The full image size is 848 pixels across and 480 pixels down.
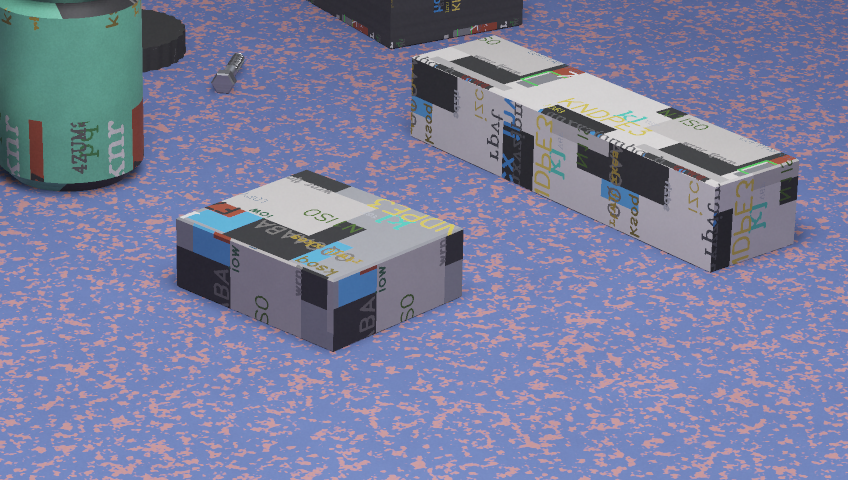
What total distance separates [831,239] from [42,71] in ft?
1.053

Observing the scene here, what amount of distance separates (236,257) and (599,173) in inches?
6.59

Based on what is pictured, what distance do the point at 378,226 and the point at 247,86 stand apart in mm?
236

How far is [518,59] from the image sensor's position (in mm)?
1309

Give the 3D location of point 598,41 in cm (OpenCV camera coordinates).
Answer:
(8.1, -9.2, 144.3)

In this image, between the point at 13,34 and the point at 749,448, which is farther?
the point at 13,34

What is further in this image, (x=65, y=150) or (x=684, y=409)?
(x=65, y=150)

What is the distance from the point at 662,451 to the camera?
105.8 centimetres

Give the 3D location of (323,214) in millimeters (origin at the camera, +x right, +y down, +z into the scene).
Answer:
(-38, -10, 1170)

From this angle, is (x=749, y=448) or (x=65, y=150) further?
(x=65, y=150)

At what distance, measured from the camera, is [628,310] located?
116.5 cm

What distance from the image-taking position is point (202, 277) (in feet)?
3.819

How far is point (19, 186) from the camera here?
1.266 m

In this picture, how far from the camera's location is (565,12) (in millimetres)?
1480

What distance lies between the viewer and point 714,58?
4.673 feet

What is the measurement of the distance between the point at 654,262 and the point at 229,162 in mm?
196

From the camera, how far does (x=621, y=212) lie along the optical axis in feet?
4.034
